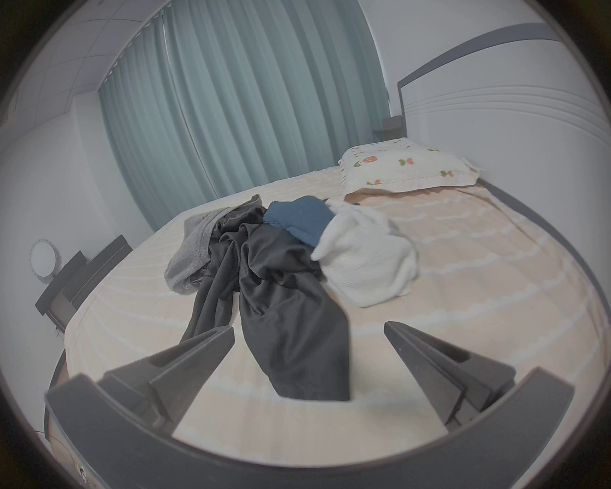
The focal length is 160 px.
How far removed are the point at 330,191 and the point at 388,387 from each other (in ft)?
1.890

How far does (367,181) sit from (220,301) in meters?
0.458

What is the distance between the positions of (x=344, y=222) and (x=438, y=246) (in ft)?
0.647

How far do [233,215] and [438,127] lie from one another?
2.658 ft

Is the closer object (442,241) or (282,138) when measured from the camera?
(442,241)

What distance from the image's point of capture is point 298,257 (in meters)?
0.228

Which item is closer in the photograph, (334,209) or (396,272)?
(396,272)

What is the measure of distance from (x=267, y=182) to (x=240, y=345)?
1.419 metres

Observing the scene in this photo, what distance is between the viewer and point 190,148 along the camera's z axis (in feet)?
4.154

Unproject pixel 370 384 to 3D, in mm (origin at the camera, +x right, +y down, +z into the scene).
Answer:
(65, 136, 124)

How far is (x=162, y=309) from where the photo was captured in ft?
0.962

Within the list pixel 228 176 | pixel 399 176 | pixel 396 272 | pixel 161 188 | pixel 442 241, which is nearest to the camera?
pixel 396 272

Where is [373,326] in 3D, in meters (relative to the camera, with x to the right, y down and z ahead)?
(0.082, 0.097, 0.175)

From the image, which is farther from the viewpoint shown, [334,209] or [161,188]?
[161,188]

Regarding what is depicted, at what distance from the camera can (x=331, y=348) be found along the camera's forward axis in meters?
0.162

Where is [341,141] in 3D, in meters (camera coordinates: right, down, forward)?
(0.291, -0.825, 1.166)

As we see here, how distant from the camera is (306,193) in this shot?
650 millimetres

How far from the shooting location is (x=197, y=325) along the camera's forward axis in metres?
0.215

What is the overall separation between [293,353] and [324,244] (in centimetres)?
12.9

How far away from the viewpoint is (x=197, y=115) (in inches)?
42.39

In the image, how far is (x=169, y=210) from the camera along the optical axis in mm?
1761

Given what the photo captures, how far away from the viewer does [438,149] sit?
0.505 metres

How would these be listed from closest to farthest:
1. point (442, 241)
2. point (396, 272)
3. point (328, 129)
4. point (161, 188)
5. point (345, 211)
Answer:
point (396, 272)
point (345, 211)
point (442, 241)
point (328, 129)
point (161, 188)
